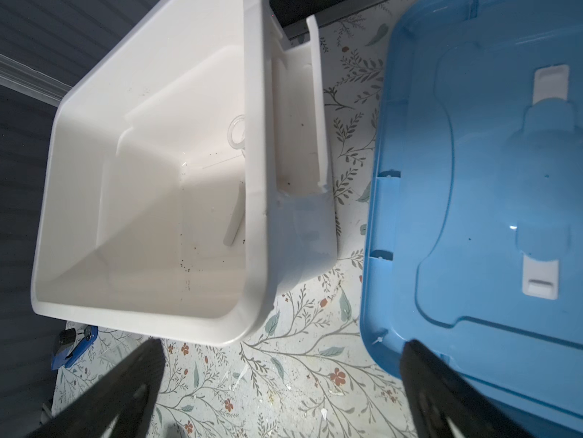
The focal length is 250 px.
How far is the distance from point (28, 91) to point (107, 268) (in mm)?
570

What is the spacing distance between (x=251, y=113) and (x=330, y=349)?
23.6 centimetres

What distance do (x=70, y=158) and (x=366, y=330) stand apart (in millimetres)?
394

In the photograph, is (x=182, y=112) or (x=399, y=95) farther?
(x=182, y=112)

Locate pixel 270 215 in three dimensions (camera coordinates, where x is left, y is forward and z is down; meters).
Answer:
(0.010, 0.114, -0.002)

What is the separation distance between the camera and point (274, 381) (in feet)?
0.961

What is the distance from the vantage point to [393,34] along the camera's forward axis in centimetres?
25.1

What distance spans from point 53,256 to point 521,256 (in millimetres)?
458

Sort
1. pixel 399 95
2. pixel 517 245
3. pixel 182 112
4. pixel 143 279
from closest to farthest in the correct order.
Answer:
pixel 517 245, pixel 399 95, pixel 182 112, pixel 143 279

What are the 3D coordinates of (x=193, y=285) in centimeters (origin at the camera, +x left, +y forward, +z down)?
(15.4, 38.1, 9.6)

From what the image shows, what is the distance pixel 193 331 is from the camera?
0.129m

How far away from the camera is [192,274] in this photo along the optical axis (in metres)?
0.385

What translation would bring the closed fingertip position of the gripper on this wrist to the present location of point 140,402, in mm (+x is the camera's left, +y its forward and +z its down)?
(45, -15, 8)

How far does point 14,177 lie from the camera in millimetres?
543

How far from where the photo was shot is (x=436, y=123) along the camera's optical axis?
232 millimetres

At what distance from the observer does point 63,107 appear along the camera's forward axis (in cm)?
28.5

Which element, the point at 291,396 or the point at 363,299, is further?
the point at 291,396

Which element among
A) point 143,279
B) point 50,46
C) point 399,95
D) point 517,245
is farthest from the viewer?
point 50,46

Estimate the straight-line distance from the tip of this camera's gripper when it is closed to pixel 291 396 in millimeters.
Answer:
230

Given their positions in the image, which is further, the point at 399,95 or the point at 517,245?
the point at 399,95

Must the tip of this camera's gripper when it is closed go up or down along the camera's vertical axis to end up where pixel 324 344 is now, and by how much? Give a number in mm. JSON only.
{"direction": "down", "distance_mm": 77}

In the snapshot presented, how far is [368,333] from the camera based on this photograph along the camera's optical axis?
23.9 centimetres

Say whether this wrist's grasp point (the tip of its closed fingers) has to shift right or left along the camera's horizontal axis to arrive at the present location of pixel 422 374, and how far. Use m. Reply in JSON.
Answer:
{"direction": "right", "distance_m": 0.048}

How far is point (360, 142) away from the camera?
273 mm

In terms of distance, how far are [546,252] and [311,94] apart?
201 mm

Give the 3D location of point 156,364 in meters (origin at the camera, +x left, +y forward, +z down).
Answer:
(0.049, 0.088, 0.049)

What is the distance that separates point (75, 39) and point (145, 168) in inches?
11.96
